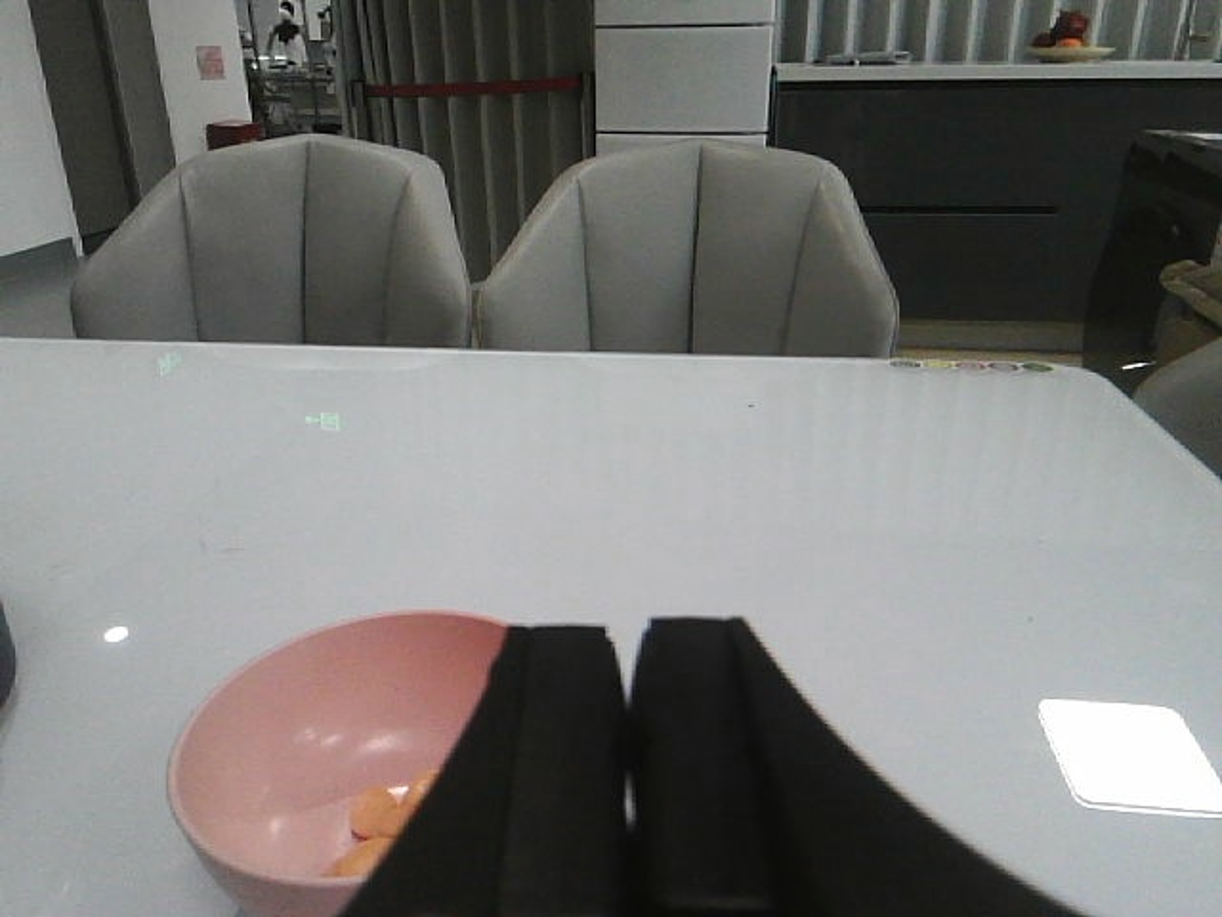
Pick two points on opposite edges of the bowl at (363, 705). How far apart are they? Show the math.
Actual size ≈ 7.6 cm
Edges: (236, 674), (400, 786)
Apparent size = √((400 - 236)² + (786 - 674)²) = 199 px
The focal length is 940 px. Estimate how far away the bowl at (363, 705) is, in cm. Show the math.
Distance = focal length · actual size / apparent size = 940 · 7.6 / 199 = 35.9 cm
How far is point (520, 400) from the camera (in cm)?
77.7
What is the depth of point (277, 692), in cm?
35.7
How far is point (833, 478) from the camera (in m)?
0.63
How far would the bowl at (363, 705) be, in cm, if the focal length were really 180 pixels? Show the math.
Distance = focal length · actual size / apparent size = 180 · 7.6 / 199 = 6.9 cm
